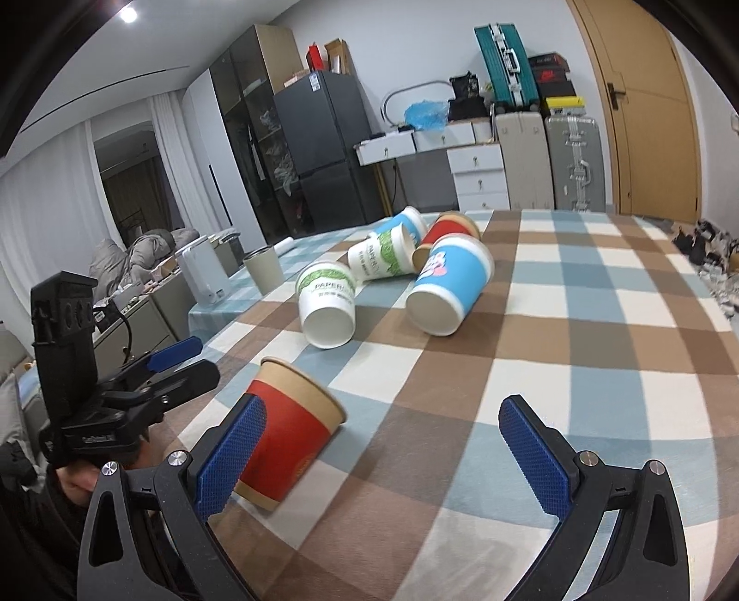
1. Please determine whether the surface at (158, 282) is closer to the camera than the surface at (563, 422). Write 1 for yes and 0 for no.
0
2. What's the distance between the surface at (241, 213) and the surface at (403, 304), in centimeters?
311.9
3. What's the range from the camera to the surface at (241, 213), in centimeters?
274.5
4. Please compute the straight-line distance between the surface at (563, 422) and the surface at (267, 479). Give it in centimeters.
19.4
5. What is the depth value of the surface at (399, 202), in centimeters?
237.5
